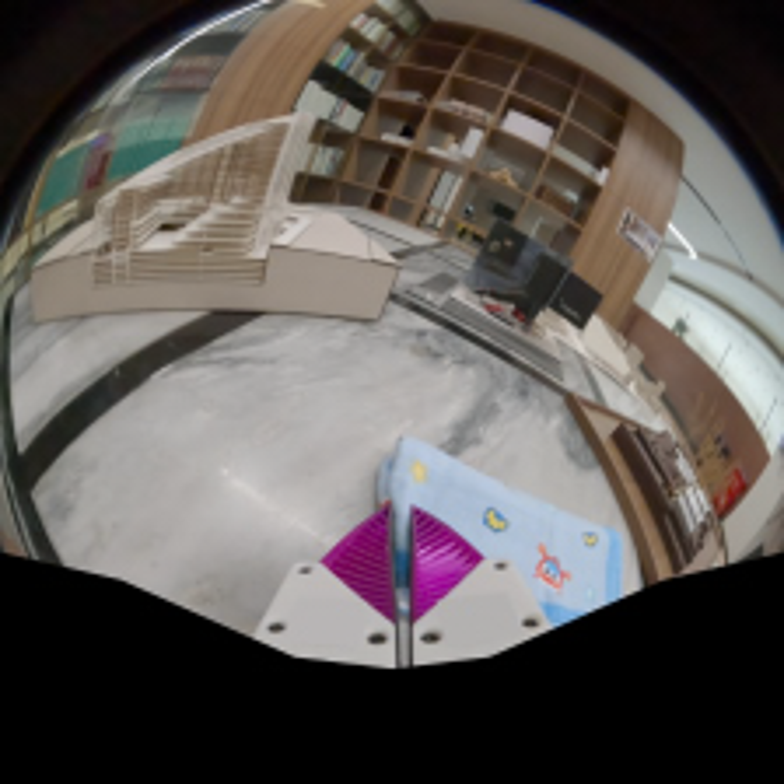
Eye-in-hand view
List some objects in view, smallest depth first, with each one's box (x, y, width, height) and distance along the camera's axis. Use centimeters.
light blue towel: [378, 438, 245, 188]; 18.7 cm
black computer monitor: [550, 273, 52, 56]; 52.6 cm
black computer monitor: [466, 220, 104, 102]; 67.9 cm
book: [462, 130, 21, 28]; 183.2 cm

